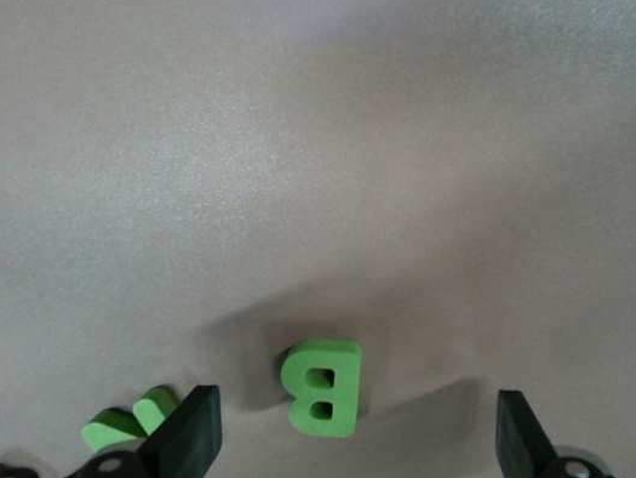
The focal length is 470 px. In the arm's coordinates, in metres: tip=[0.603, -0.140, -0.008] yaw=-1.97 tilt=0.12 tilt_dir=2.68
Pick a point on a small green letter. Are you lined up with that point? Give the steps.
Small green letter: pixel (321, 369)
Where the gripper would land: (359, 412)
Error right in the picture ≈ -0.012 m
Error up in the picture ≈ 0.018 m
Picture right, in the arm's axes = (cos(yaw), sin(yaw)) = (cos(-1.97), sin(-1.97)) = (-0.389, -0.921)
Picture up, in the arm's axes = (-sin(yaw), cos(yaw)) = (0.921, -0.389)
Move = error right × picture right + error up × picture up = -0.012 × (-0.389, -0.921) + 0.018 × (0.921, -0.389) = (0.021, 0.004) m
New position = tip + move = (0.603, -0.140) + (0.021, 0.004) = (0.624, -0.136) m
Distance to move = √(0.021² + 0.004²) = 0.021 m
Lined up (within 0.02 m)? 0.021 ≥ 0.02, so no
